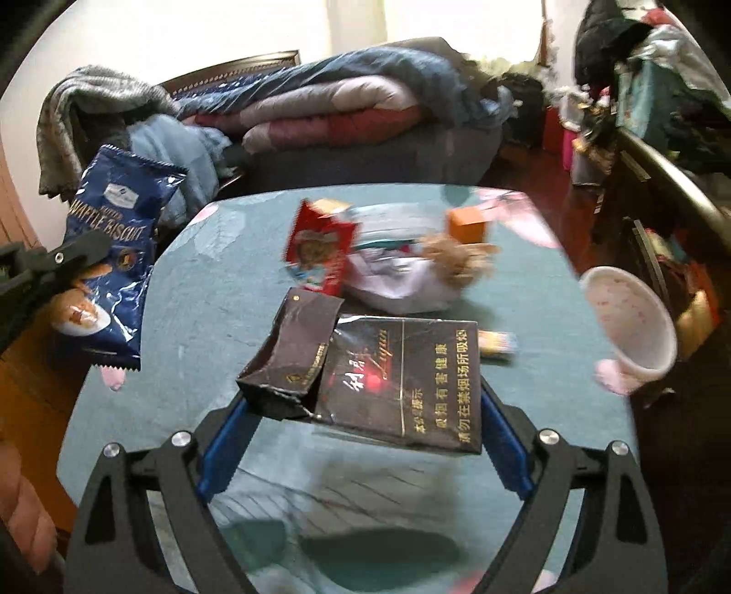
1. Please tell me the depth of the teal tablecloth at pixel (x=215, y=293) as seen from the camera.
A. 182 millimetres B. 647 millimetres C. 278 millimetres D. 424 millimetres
C
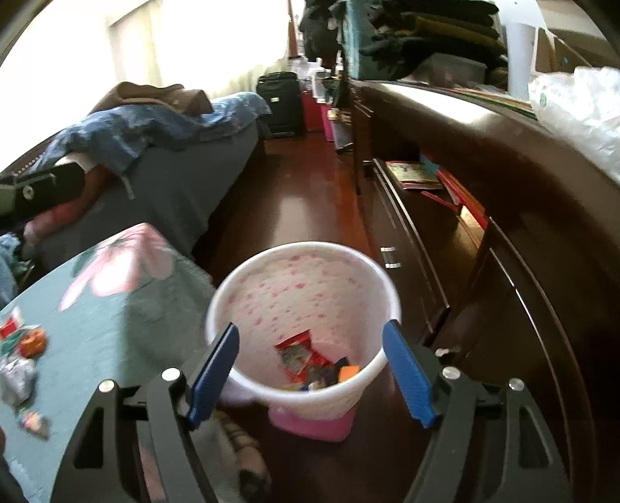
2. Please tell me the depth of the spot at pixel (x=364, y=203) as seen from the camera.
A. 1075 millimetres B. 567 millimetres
A
